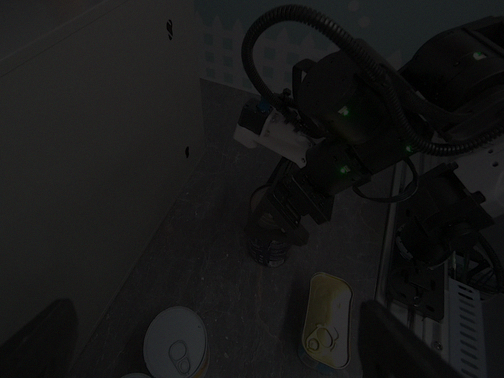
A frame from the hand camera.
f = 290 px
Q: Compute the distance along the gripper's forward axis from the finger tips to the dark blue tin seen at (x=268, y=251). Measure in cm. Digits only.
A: 25.3
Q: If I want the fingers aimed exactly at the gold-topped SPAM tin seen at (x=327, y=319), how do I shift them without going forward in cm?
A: right by 14.5, down by 24.2
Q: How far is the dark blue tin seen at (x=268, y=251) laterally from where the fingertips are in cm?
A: right by 8.5
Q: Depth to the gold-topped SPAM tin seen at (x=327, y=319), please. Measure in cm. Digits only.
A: 35.4
